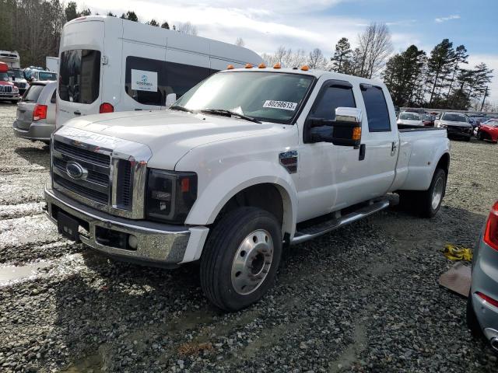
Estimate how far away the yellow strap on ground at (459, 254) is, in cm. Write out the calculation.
Edges: (442, 251), (472, 257)
Real span ≈ 36.0 cm
Apparent span = √((472 − 442)² + (257 − 251)²) = 31 px
Focal length ≈ 390 px
Distance = focal length × real span ÷ apparent span = 390 × 36.0 ÷ 31 = 452.9 cm
